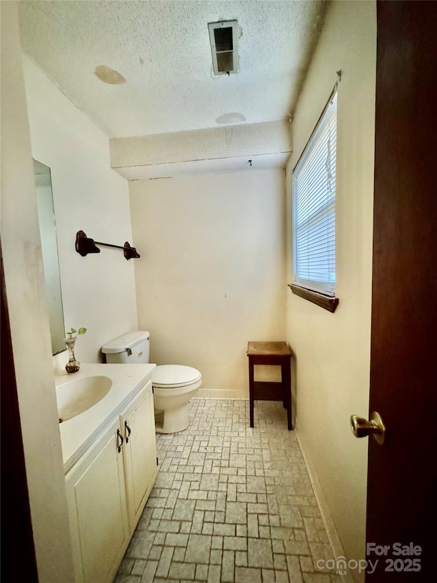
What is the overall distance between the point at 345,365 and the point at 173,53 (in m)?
1.79

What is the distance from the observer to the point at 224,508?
3.98 ft

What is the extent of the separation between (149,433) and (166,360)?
1122mm

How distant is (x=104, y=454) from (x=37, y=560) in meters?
0.37

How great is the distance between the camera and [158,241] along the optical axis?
2230mm

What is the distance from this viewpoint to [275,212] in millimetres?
2104

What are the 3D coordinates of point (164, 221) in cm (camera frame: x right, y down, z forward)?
(-56, -72, 221)

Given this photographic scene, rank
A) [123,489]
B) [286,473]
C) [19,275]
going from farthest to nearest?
[286,473] → [123,489] → [19,275]

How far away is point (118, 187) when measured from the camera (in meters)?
2.01

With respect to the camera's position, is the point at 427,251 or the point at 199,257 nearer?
the point at 427,251

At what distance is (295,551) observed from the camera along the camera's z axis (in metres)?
1.01

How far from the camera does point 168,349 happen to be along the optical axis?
2332 mm

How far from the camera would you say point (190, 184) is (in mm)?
2148

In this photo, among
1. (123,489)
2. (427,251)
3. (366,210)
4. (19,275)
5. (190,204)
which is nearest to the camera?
(427,251)

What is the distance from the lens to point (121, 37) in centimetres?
108

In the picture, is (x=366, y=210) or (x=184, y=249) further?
(x=184, y=249)

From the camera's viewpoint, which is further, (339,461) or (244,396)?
(244,396)

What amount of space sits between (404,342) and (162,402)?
1.73 metres

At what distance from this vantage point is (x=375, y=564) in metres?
0.51

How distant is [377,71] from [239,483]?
193 centimetres

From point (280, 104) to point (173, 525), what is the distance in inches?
107

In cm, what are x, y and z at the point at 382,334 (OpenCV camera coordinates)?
(38, 10, 50)

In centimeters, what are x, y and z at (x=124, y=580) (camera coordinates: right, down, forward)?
(-41, 126, 94)
